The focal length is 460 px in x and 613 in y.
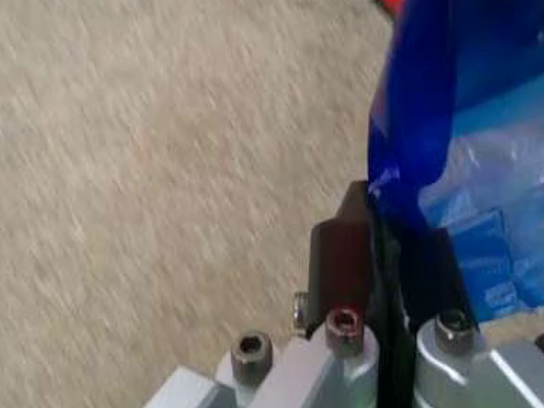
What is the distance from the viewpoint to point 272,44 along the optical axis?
0.370m

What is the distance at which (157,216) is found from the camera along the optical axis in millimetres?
336

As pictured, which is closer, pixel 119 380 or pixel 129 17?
pixel 119 380

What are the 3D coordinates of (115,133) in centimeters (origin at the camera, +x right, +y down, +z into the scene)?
(-11.4, -3.9, 35.9)

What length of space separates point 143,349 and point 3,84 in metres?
0.199

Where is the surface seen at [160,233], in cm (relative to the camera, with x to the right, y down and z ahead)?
(-7.5, 1.5, 33.1)

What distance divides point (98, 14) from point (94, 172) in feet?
0.348

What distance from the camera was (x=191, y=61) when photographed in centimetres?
37.1

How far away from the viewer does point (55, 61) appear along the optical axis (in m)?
0.382

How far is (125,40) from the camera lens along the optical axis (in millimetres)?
382

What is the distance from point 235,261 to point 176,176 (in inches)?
2.64

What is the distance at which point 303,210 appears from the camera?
1.064 feet

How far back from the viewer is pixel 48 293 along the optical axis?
1.067 ft

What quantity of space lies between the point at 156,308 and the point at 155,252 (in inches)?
1.15

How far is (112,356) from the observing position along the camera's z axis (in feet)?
1.010

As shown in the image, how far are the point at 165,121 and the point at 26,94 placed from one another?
4.30 inches

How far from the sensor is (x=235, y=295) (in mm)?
311

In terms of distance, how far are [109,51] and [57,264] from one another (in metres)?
0.131

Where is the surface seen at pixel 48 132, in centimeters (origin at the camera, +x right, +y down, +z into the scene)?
(-16.3, -4.0, 36.4)

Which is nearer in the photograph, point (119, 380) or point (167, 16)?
point (119, 380)
